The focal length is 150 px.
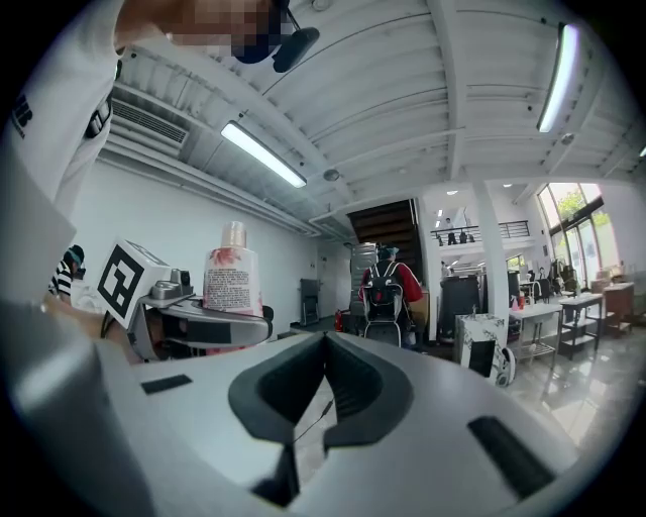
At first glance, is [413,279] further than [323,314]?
No

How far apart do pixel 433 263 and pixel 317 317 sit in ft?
9.762

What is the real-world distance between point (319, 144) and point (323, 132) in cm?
18.8

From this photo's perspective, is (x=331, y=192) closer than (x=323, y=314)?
Yes

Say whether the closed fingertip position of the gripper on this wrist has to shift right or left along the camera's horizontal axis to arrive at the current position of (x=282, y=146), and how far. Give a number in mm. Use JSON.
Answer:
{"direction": "left", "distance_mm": 555}

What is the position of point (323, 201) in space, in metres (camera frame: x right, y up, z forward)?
(-0.036, 1.220, 2.985)

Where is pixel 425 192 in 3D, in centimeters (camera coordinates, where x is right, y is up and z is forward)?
(164.1, 112.9, 211.0)

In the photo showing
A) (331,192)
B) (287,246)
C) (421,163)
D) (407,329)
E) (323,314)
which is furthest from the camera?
(323,314)

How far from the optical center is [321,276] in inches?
180.19

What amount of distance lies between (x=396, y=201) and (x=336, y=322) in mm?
2567

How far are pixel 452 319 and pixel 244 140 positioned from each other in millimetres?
3495

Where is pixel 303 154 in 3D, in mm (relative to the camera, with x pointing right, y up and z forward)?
(-275, 1332, 1674)

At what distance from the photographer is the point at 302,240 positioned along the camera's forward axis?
4.008 m

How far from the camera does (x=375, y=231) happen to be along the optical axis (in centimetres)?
331.4

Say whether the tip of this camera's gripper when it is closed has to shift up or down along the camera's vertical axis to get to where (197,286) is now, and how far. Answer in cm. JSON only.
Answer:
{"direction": "down", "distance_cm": 32.2}

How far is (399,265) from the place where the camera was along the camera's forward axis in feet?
4.520

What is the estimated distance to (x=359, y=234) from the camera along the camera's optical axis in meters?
3.521

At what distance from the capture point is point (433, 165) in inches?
70.74

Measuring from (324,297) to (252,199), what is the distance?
3.338 metres

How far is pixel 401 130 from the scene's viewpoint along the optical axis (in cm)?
135.9

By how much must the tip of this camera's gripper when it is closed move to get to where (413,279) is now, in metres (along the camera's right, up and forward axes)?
(0.829, -0.115, 1.196)

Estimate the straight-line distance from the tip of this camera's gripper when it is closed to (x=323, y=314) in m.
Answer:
4.645

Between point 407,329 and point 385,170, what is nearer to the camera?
point 407,329

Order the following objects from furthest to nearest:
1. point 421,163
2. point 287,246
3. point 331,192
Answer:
point 287,246 → point 331,192 → point 421,163

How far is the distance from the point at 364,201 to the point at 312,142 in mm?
1349

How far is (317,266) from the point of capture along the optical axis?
174.78 inches

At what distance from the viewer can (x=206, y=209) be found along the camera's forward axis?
2.050 metres
